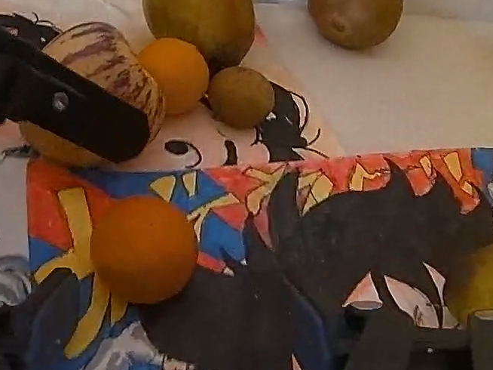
**Nudge the brown fruit at (353, 4) a little leftward in the picture: are the small round fruit at (144, 243) and the brown fruit at (353, 4) then further apart or closer together?**
closer together

**If every pixel's y is replaced by the image height minus y, which side of the small round fruit at (144, 243) does the brown fruit at (353, 4) land on, right or left?**
right

**If you read the image row by row starting at the top edge, which of the brown fruit at (353, 4) or the small round fruit at (144, 243) comes up first?**
the brown fruit

**Printing this photo line by line beginning at the top, would the brown fruit at (353, 4) start printing later than the small round fruit at (144, 243)?**
no

**To make 'the small round fruit at (144, 243) is ___ the camera than the brown fruit at (353, 4)' true, which would you put in the blank, closer to or farther from?**
closer to

